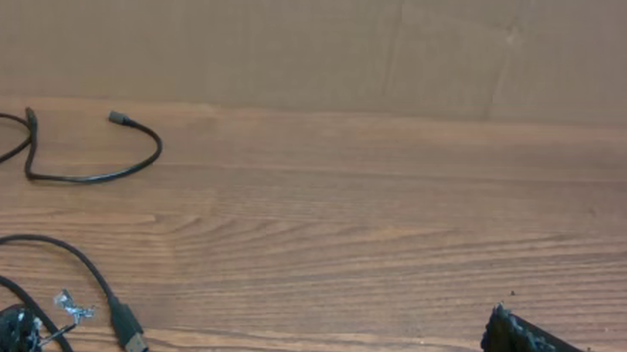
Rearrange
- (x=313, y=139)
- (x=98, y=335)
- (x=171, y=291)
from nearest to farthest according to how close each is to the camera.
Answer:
(x=98, y=335) → (x=171, y=291) → (x=313, y=139)

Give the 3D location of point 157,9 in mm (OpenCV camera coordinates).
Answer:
(-191, -204, 542)

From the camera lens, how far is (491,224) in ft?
1.429

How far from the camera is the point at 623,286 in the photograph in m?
0.382

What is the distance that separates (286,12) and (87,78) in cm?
27.4

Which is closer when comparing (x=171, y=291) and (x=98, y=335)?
(x=98, y=335)

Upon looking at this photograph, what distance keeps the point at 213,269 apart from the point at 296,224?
0.292ft

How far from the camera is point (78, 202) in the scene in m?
0.392

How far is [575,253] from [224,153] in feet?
1.119

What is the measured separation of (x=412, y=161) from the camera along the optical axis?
523 millimetres

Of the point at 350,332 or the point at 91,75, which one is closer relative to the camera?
the point at 350,332

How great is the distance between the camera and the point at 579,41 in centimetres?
61.5

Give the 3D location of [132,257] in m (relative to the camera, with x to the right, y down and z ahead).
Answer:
(-0.139, 0.063, 0.342)

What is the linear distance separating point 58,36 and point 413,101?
469 millimetres

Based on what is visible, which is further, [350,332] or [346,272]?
[346,272]

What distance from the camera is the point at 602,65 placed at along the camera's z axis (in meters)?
0.635

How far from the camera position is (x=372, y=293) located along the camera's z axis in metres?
0.343

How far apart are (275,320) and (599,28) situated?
56.3cm

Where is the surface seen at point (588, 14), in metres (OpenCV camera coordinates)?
(0.338, -0.200, 0.598)

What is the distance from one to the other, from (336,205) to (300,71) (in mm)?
238

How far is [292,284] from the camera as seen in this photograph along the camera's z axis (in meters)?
0.340

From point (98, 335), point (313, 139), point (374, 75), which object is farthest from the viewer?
point (374, 75)

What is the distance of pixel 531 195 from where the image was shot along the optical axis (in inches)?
19.16
